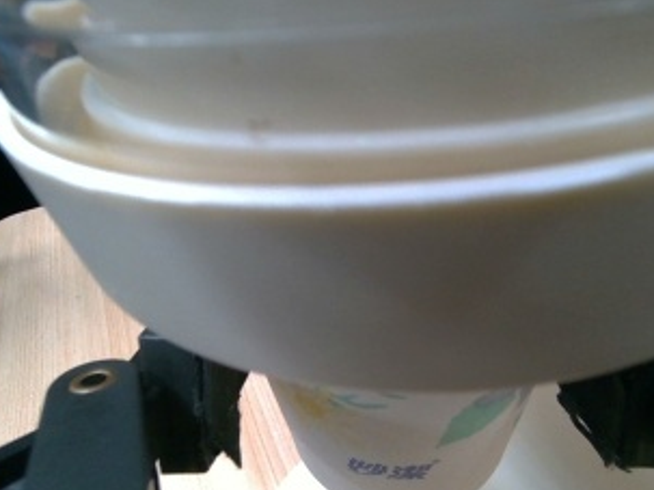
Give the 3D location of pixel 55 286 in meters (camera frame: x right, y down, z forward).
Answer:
(-0.187, 0.028, 0.333)

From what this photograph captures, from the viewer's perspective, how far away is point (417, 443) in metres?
0.074

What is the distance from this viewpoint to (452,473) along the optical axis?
0.082 metres

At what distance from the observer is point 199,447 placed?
0.239 ft

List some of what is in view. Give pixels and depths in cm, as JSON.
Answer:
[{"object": "bottom paper cup", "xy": [400, 441], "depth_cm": 7.4}]

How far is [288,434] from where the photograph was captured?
0.219 meters

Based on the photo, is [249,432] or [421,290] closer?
[421,290]

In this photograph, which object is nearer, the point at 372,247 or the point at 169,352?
the point at 372,247

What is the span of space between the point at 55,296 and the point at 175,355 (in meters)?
0.299

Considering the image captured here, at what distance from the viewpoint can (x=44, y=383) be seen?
0.863 ft

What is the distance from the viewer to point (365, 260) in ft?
0.150

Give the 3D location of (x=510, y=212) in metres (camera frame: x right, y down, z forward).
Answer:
(0.017, -0.003, 0.043)

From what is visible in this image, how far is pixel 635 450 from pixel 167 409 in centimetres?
7.3

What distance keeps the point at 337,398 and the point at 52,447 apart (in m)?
0.036

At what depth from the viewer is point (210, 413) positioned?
0.072 meters

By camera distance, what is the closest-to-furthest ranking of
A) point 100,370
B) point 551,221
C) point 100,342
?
point 551,221, point 100,370, point 100,342

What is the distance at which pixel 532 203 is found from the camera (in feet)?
0.139

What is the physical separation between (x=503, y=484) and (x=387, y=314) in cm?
16.1
